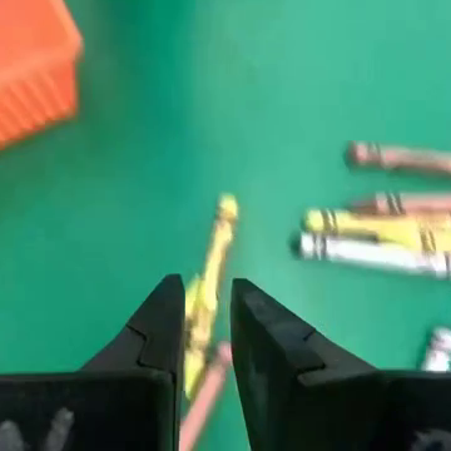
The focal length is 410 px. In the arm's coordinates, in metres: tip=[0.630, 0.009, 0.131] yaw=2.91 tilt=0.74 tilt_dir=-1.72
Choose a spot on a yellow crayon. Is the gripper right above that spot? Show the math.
Yellow crayon: pixel (206, 301)
Going straight down, the gripper lands at: (208, 333)
Gap right in the picture ≈ 0.000 m
Gap up in the picture ≈ 0.014 m
Picture right, in the arm's axes = (cos(yaw), sin(yaw)) = (cos(2.91), sin(2.91)) = (-0.973, 0.230)
Picture up, in the arm's axes = (-sin(yaw), cos(yaw)) = (-0.230, -0.973)
Move = gap right × picture right + gap up × picture up = 0.000 × (-0.973, 0.230) + 0.014 × (-0.230, -0.973) = (-0.003, -0.014) m
Target = tip + move = (0.630, 0.009) + (-0.003, -0.014) = (0.627, -0.005) m
Length of the move = √((-0.003)² + (-0.014)²) = 0.014 m
Lined up (within 0.02 m)? 0.014 < 0.02, so yes
